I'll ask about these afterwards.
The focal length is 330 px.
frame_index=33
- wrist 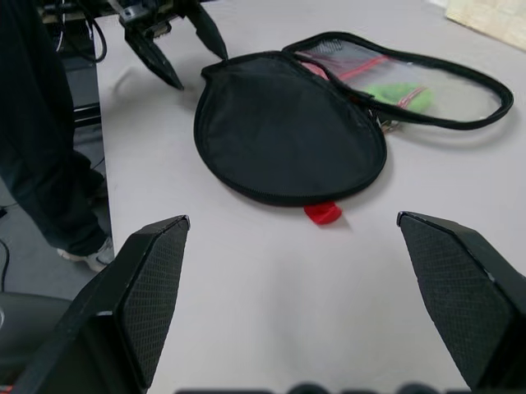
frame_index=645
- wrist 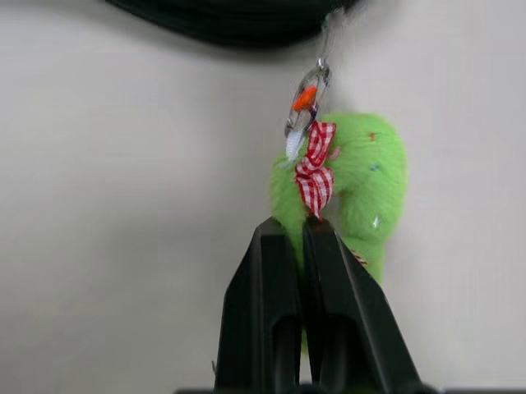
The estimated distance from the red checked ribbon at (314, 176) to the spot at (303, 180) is 0.3 cm.
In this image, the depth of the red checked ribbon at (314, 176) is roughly 9.1 cm.
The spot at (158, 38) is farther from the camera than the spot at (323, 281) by 5.9 cm.
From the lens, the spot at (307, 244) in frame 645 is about 7.6 cm away.
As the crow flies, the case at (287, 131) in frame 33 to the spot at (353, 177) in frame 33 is 8.1 cm.
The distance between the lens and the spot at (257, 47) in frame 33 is 44.6 cm.
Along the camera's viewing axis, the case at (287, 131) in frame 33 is 30.9 cm out.
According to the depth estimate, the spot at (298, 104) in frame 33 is 33.7 cm from the camera.
